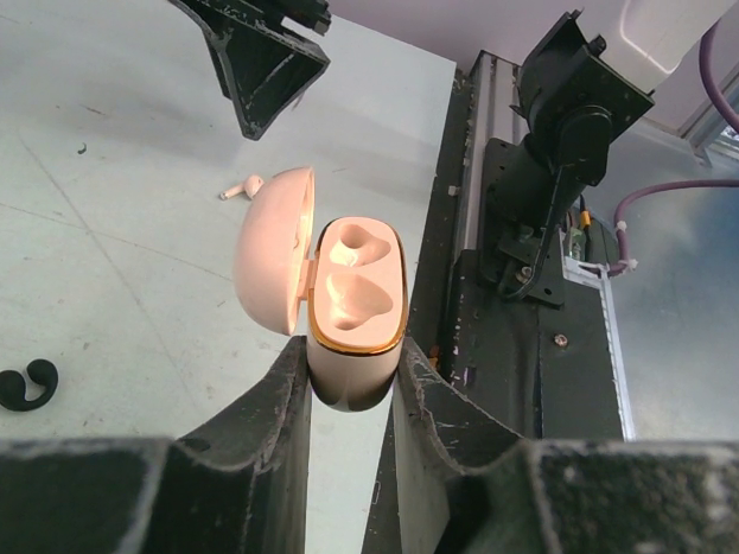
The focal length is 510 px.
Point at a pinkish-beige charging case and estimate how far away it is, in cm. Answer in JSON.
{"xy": [350, 284], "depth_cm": 11.9}
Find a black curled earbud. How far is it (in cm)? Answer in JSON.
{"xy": [8, 382], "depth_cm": 23.4}
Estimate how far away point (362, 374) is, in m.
0.112
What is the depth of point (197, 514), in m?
0.046
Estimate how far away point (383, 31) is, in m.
0.658
